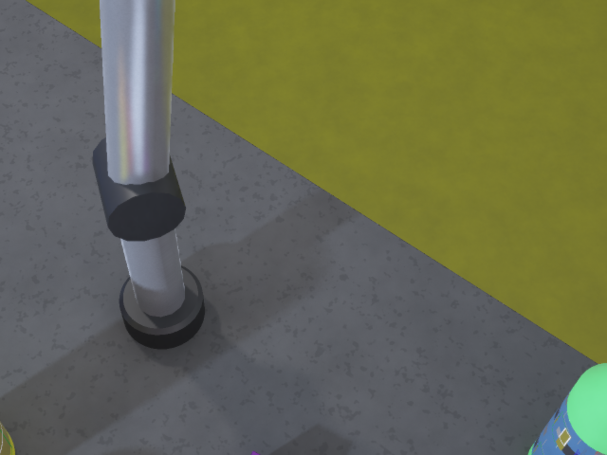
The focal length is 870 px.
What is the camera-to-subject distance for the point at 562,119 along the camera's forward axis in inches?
72.53

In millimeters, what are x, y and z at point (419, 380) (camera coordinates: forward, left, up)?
(748, -99, -131)

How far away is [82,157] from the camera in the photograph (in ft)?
2.86

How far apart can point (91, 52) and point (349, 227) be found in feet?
1.18

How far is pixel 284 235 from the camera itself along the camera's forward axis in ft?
2.71

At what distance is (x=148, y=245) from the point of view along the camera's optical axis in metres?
0.64

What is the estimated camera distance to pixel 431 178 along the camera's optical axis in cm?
174.3

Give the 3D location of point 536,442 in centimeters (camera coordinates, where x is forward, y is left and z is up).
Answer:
(69.3, -18.3, -16.9)

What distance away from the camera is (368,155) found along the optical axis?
1771 millimetres

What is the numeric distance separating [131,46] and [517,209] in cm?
132.7

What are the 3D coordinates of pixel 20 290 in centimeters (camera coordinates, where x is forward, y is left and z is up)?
(78.3, 25.8, -5.7)

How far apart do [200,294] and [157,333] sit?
0.166ft

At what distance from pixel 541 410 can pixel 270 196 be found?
1.040ft

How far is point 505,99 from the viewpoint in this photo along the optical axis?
1.87 metres

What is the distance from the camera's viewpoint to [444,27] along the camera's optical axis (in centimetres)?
199.1

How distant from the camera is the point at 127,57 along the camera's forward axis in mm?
492
